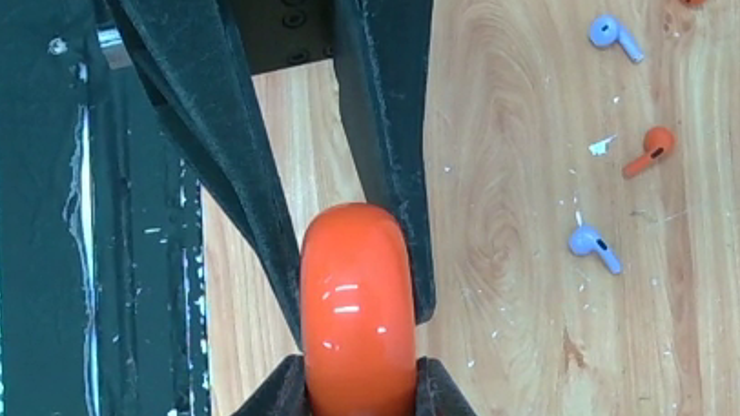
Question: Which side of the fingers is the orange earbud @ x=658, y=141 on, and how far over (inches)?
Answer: Seen from the wrist camera, the orange earbud @ x=658, y=141 is offset from the fingertips by 5.9 in right.

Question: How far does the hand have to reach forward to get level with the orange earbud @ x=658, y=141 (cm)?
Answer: In the gripper's forward direction, the gap from the tips to the orange earbud @ x=658, y=141 measures 22.9 cm.

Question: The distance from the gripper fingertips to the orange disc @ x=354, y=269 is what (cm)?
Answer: The gap from the gripper tips to the orange disc @ x=354, y=269 is around 3.3 cm.

